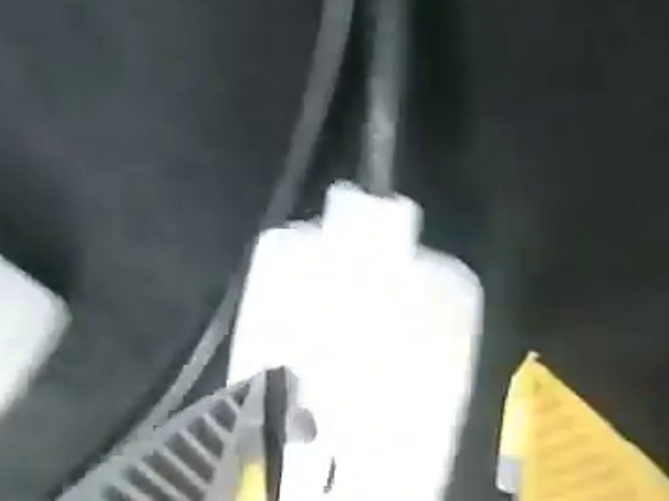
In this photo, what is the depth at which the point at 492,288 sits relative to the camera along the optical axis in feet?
0.395

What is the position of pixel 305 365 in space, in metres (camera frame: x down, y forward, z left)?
(0.015, 0.110, 0.004)

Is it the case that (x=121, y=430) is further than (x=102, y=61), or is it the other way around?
(x=121, y=430)

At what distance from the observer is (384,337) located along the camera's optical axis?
10.7cm

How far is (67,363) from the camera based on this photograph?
0.408 ft

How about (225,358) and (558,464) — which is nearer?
(558,464)

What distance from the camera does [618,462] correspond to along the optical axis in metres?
0.101

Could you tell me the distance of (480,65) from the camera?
10.8 centimetres

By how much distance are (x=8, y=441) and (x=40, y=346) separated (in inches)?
0.84

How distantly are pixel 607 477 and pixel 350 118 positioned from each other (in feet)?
0.174

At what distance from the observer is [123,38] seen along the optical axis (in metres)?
0.106

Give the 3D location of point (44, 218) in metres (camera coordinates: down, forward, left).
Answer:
(-0.004, 0.115, 0.039)

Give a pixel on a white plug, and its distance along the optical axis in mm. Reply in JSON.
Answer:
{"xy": [363, 386], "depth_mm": 109}

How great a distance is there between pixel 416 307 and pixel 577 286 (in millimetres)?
28

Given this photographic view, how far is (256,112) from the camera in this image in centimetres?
11.0

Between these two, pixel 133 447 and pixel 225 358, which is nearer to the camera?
pixel 133 447

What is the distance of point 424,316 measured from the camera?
0.348 ft

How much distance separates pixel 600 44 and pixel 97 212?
0.068 metres
